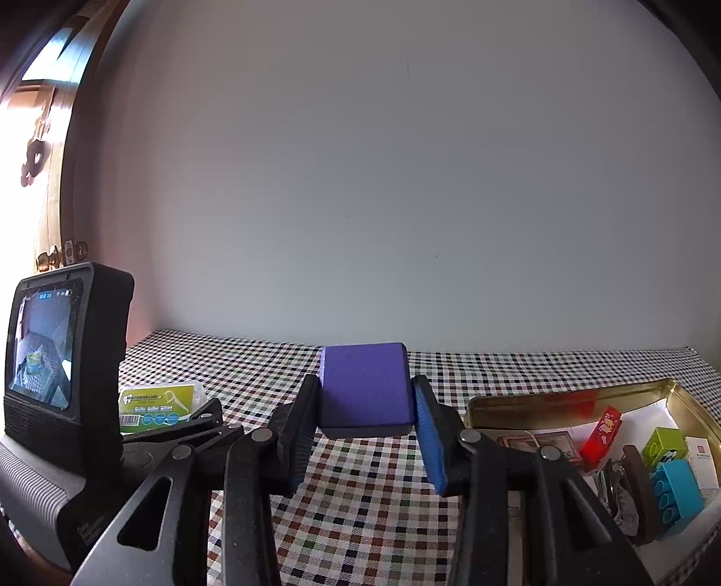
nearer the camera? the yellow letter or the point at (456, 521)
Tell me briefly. I can't spot any yellow letter.
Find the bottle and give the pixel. No bottle in view, so I can't say.
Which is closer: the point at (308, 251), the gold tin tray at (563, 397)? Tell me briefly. I'd say the gold tin tray at (563, 397).
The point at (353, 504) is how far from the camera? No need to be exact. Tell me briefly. Maybe 17 cm.
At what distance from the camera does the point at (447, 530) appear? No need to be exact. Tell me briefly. I'd say 14 cm.
